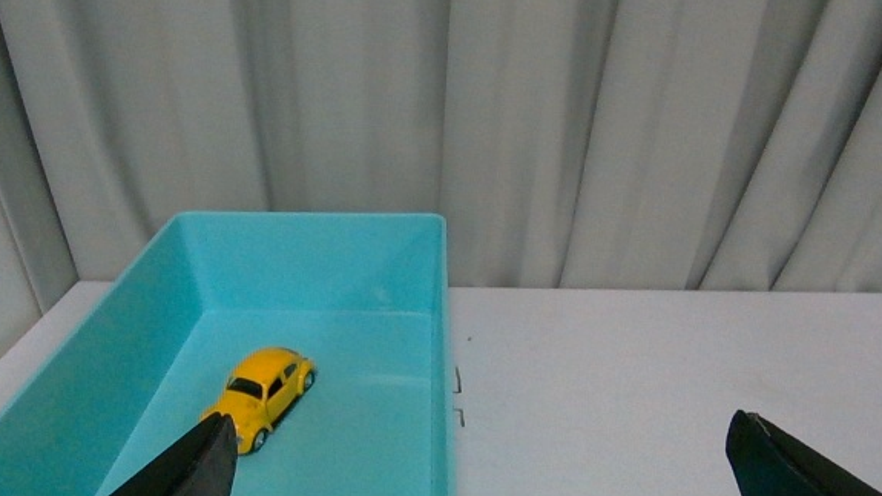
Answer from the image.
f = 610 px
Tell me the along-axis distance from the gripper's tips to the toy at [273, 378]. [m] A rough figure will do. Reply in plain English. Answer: 0.25 m or so.
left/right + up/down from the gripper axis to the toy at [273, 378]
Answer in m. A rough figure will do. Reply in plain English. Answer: It's 0.11 m to the left and 0.19 m down.
